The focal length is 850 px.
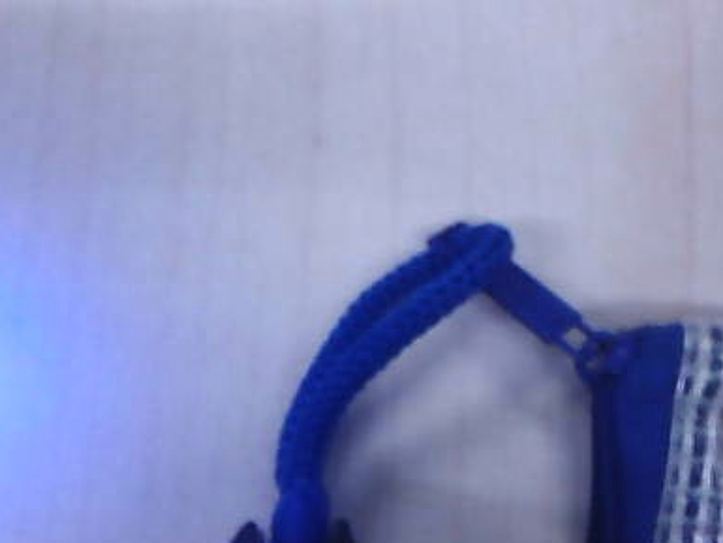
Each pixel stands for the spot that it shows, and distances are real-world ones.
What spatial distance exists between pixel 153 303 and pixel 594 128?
65 millimetres

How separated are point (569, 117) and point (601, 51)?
0.035 ft

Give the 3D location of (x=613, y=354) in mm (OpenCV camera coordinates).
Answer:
(29, 9, 99)

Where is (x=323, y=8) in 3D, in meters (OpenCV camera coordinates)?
(-0.006, -0.039, 0.123)

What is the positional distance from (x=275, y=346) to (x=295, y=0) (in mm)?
51

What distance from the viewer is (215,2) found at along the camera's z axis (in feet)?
0.412

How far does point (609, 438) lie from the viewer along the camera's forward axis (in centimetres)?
9.8

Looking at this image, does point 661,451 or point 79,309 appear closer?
point 661,451

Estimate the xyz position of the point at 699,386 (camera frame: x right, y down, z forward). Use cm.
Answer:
(3.9, 1.3, 9.9)

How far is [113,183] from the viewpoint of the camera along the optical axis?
12.3 cm

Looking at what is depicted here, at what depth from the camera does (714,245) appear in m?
0.112

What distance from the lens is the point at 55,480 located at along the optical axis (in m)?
0.118

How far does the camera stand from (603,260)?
114 millimetres

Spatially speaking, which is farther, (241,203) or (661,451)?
(241,203)

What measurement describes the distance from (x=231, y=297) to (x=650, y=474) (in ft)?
0.189

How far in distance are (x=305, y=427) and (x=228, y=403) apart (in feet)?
0.055

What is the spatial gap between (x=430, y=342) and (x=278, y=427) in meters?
0.024

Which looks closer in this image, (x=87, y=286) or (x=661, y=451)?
(x=661, y=451)

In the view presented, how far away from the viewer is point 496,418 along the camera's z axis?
0.107 m

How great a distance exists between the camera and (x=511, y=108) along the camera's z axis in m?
0.118

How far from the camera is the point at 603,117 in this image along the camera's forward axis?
116 mm
